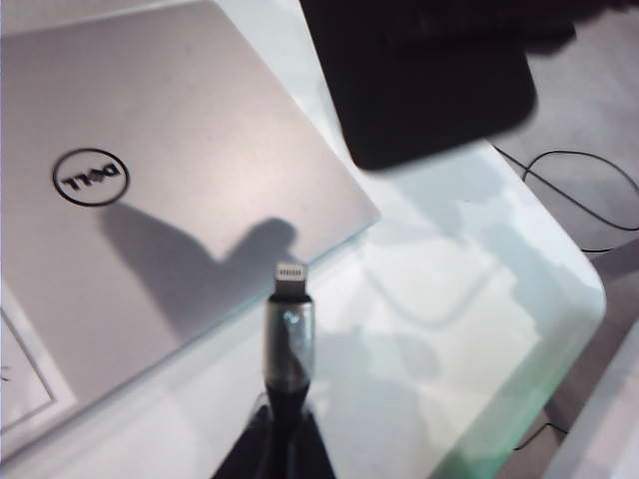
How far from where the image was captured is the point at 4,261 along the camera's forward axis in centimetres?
22.9

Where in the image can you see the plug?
[290,277]

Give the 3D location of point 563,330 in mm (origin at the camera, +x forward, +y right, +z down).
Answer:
(396, 205, 78)

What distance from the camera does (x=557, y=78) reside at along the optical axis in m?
1.910

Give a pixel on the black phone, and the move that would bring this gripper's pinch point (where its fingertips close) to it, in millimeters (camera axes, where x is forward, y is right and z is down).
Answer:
(430, 90), offset (91, 51, -100)

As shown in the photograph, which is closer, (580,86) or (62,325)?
(62,325)

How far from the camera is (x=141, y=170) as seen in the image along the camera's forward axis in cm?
28.1

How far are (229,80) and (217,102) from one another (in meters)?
0.025

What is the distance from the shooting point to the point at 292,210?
0.313 metres

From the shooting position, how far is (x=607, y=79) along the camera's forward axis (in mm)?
2094

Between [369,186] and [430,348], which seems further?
[369,186]

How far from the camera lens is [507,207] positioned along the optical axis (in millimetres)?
435

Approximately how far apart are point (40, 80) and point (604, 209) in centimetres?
177.7

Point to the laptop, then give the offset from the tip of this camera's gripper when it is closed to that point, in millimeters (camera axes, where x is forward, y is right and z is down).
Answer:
[149, 199], offset (180, -99, -63)

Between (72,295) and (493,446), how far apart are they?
11.29 inches

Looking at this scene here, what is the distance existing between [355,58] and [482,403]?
0.261 m

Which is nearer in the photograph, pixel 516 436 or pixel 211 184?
pixel 211 184

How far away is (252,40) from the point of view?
39.8 centimetres

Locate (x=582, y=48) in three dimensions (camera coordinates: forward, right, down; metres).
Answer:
(2.135, 1.194, -0.904)

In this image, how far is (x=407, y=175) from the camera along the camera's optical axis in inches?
15.83
